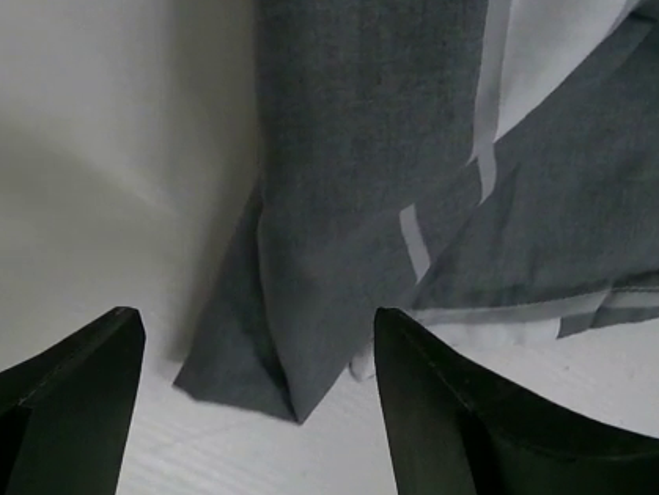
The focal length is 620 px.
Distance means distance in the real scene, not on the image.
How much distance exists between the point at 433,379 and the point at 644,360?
223 mm

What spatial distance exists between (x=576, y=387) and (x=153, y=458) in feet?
0.586

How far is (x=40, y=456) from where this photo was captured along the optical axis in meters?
0.083

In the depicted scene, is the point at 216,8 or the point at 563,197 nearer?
the point at 216,8

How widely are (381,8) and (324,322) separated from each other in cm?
8.8

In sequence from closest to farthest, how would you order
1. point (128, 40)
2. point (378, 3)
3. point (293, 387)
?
point (378, 3), point (128, 40), point (293, 387)

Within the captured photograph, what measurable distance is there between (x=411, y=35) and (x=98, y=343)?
9.6cm

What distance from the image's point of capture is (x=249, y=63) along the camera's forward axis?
7.26 inches

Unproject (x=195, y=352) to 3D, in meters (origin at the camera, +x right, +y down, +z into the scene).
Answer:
(-0.043, 0.034, 0.193)

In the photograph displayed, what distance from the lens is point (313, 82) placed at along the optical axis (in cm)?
14.5

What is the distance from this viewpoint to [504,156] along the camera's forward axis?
0.206m

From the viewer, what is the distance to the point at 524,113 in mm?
155

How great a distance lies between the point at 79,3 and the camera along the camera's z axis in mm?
162

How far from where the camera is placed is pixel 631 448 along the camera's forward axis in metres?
0.043

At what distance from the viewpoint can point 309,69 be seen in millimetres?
144

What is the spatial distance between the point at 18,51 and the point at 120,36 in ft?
0.091

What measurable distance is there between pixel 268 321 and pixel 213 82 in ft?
0.239

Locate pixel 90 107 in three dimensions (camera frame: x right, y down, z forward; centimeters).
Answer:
(-6.8, -4.0, 17.1)

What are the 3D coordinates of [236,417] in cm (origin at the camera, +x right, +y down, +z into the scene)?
(-3.3, 6.1, 21.7)

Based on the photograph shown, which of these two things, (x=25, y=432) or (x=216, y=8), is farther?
(x=216, y=8)

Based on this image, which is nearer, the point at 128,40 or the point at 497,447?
the point at 497,447

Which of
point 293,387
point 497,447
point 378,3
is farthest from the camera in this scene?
point 293,387

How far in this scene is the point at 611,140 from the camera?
0.238 metres
